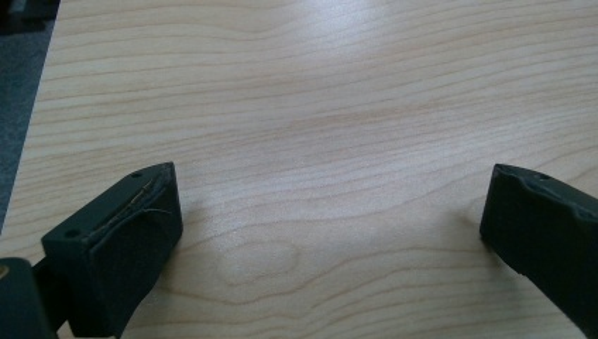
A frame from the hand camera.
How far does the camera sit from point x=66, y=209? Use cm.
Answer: Close to 10 centimeters.
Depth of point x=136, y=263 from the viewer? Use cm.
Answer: I'd estimate 7 centimeters.
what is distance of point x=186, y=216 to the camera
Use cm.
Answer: Maybe 10 centimeters.
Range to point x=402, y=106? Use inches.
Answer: 5 inches, roughly.
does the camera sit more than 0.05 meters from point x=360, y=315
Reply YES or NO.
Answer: YES.
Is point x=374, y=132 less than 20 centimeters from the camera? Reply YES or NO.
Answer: YES.
